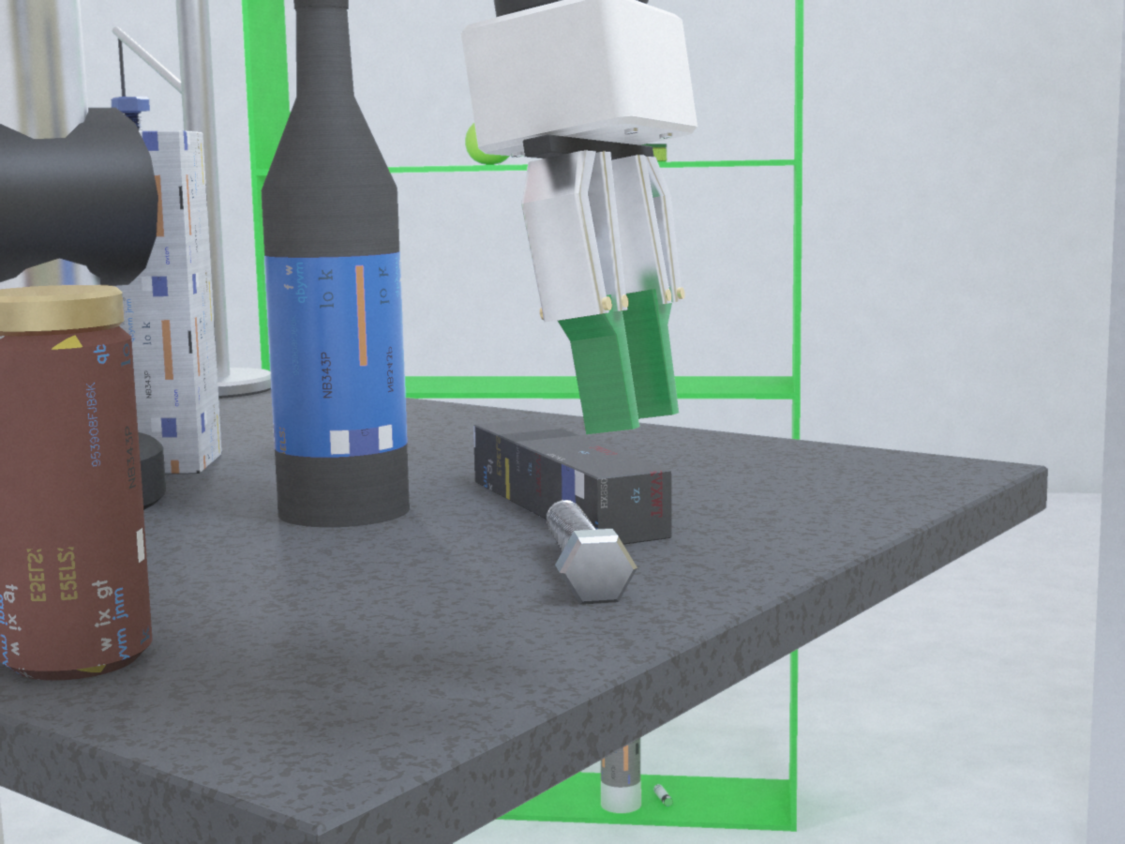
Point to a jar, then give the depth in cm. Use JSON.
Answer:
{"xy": [69, 486], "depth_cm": 57.2}

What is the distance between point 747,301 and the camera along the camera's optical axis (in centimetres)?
426.2

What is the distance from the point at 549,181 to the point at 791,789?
1.770 meters

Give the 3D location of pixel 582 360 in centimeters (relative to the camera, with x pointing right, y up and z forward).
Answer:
(0.7, 2.1, 52.0)

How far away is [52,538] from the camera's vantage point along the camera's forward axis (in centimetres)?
57.3

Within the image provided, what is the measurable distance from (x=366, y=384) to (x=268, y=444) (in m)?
0.282

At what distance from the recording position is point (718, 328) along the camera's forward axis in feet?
14.063

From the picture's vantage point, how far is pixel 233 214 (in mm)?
4417

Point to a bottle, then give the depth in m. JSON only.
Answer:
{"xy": [334, 296], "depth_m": 0.808}

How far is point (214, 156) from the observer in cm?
130.9

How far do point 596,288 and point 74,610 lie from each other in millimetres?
248

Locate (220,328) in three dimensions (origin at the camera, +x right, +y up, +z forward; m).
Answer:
(-0.306, 0.084, 1.332)

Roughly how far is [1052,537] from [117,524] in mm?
3468

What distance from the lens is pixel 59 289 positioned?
59.2cm

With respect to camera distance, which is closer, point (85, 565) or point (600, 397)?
point (600, 397)

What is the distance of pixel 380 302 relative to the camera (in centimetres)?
82.2

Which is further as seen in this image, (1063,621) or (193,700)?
(1063,621)

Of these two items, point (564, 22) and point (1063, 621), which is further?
point (1063, 621)

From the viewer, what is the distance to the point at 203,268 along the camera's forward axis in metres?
1.005
